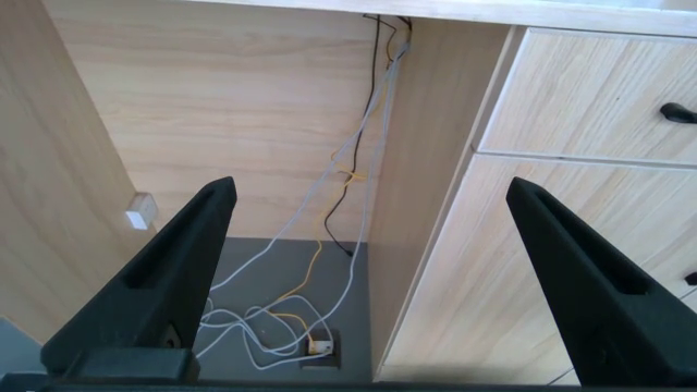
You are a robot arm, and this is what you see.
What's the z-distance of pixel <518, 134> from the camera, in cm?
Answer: About 35.3 cm
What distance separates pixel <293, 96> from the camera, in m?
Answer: About 0.883 m
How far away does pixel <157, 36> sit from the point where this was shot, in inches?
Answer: About 31.2 in
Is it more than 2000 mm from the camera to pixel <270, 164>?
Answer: No
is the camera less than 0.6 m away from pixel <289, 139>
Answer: No
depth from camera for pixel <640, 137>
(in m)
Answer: About 0.355 m
